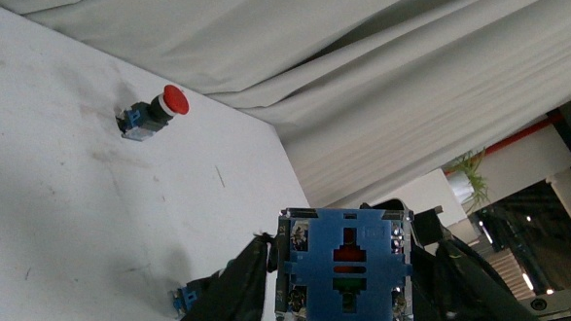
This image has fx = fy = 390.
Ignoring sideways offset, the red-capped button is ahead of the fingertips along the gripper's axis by 33.7 centimetres.
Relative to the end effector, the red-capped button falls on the left.
